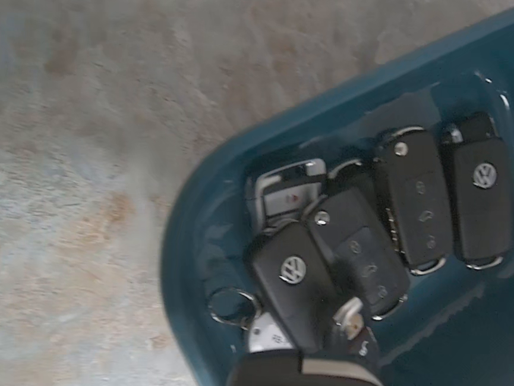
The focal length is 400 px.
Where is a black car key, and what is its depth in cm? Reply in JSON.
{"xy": [407, 162], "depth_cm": 19.3}
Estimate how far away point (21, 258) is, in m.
0.166
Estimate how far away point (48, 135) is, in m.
0.162
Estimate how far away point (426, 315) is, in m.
0.252
